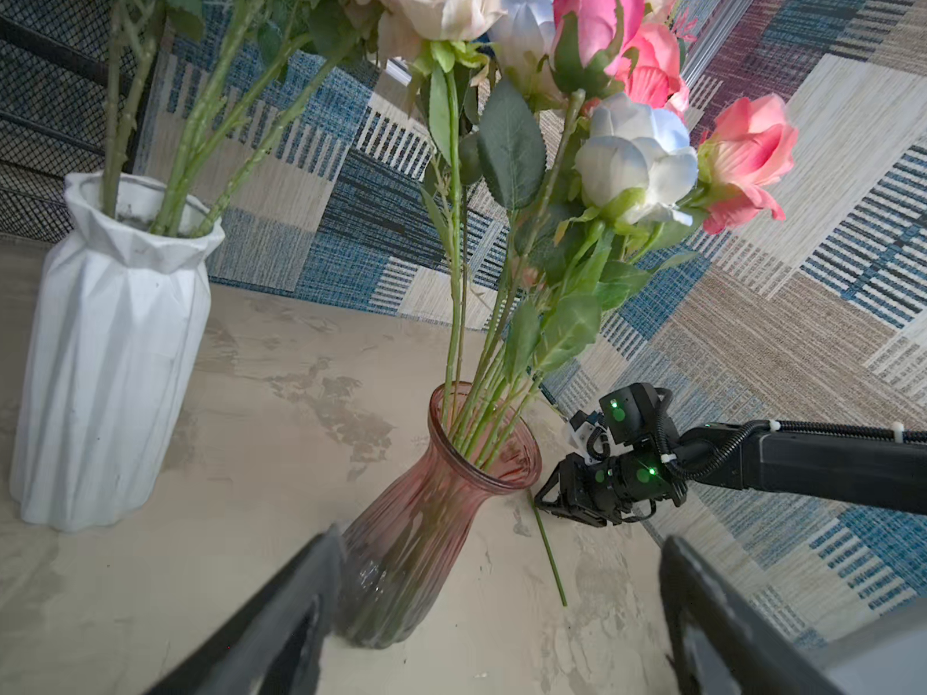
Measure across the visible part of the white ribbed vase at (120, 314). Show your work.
Real size ≈ 24.8 cm
Endpoints: (78, 530), (148, 178)
Apparent size = √((148 - 78)² + (530 - 178)²) = 359 px
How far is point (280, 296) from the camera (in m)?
0.635
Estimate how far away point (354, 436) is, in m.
0.508
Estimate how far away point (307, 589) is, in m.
0.077
